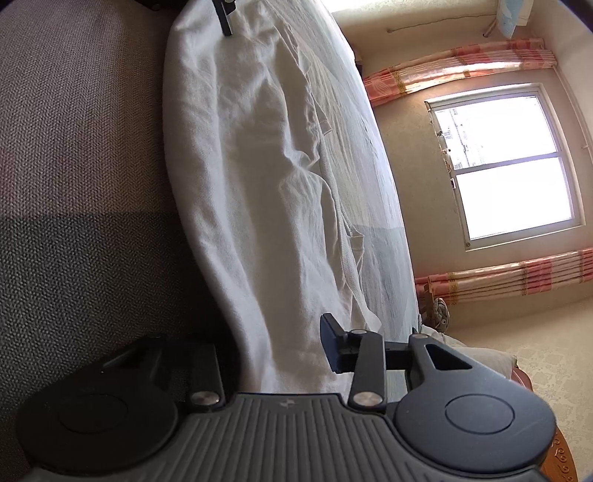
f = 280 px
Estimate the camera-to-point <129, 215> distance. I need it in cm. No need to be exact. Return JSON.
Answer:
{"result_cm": 10}
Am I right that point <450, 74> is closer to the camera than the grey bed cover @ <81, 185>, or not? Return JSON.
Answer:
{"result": false}
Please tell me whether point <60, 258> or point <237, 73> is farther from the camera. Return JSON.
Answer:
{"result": "point <237, 73>"}
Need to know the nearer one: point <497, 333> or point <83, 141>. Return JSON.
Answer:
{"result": "point <83, 141>"}
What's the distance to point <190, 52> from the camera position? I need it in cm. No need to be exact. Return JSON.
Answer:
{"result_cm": 12}
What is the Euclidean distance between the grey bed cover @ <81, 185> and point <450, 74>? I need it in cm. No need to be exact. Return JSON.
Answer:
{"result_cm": 270}
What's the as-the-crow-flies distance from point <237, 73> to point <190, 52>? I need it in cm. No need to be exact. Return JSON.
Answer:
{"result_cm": 5}
